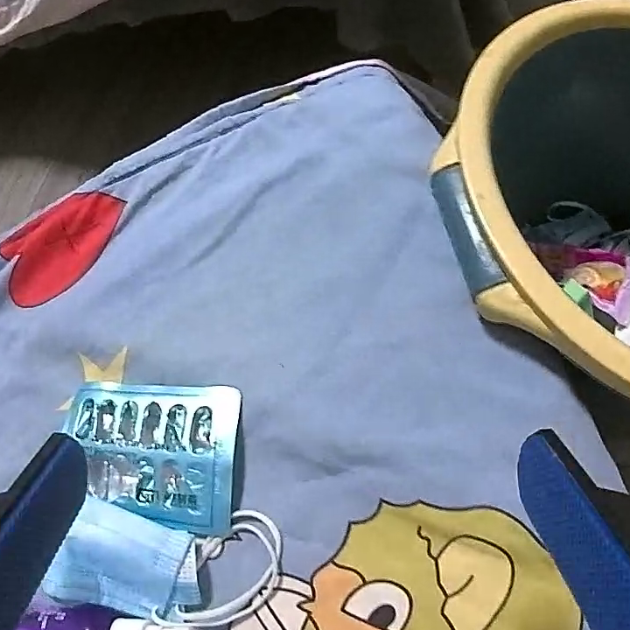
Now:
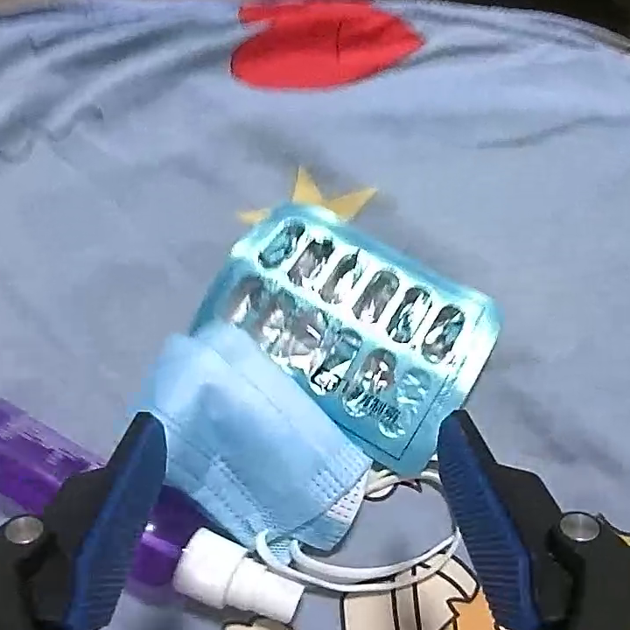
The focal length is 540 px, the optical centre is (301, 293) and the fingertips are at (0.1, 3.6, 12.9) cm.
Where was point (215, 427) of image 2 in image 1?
[86, 557]
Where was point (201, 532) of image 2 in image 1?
[117, 621]
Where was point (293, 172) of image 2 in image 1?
[77, 360]
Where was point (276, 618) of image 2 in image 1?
out of view
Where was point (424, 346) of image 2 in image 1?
[192, 445]
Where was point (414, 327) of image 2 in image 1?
[180, 435]
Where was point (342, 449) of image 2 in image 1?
[169, 537]
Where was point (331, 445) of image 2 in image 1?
[160, 538]
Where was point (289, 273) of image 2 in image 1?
[95, 437]
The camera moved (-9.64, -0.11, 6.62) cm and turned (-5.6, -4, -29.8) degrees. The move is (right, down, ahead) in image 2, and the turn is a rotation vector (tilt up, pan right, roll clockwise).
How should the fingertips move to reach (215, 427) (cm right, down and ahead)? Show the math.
In image 1: (86, 557)
Lens distortion: too large to triangulate
Estimated depth ≈ 15.3 cm
Right of the camera = (x - centre x) * depth / focal length = (215 - 301) * 15.3 / 540 = -2.4 cm
Down from the camera = (y - centre y) * depth / focal length = (427 - 293) * 15.3 / 540 = 3.8 cm
From the fingertips = (right, down, depth) - fingertips = (-2.4, 3.8, 15.3) - (0.1, 3.6, 12.9) = (-2.5, 0.2, 2.4) cm
Would closing now pinch that exact spot? no
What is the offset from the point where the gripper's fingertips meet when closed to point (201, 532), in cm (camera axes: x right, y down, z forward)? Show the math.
In image 1: (117, 621)
Lens distortion: too large to triangulate
Estimated depth ≈ 14.9 cm
Right of the camera ≈ -3.0 cm
Down from the camera ≈ 7.2 cm
From the fingertips = (right, down, depth) - fingertips = (-3.0, 7.2, 14.9) - (0.1, 3.6, 12.9) = (-3.1, 3.6, 2.0) cm
Would closing now pinch that exact spot? no
